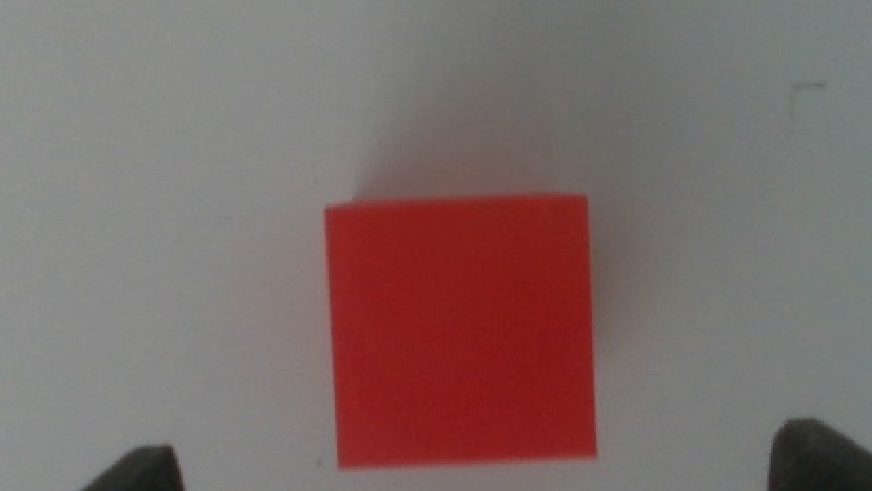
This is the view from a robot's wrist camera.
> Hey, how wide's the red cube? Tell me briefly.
A gripper closing on the red cube needs an opening of about 1.9 inches.
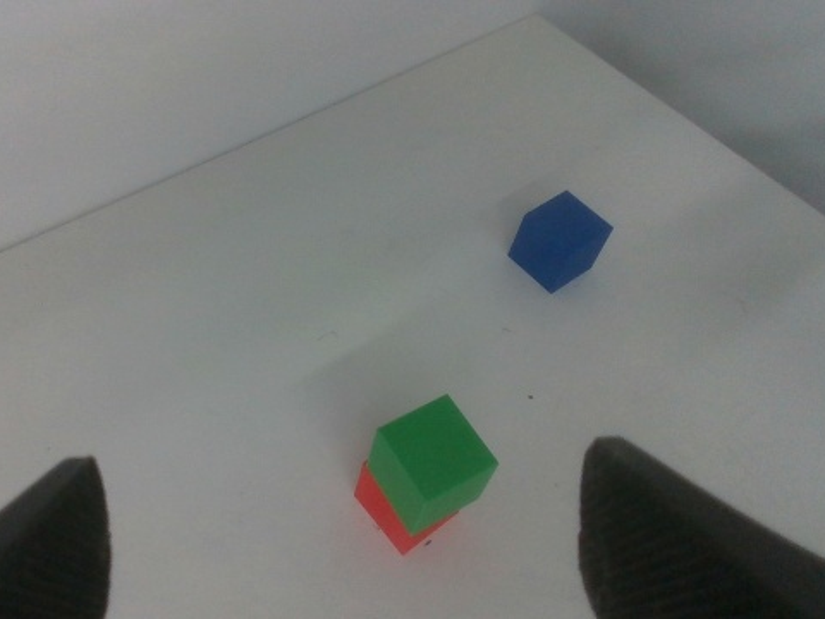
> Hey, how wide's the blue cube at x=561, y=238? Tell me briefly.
A gripper closing on the blue cube at x=561, y=238 needs an opening of about 2.7 inches.
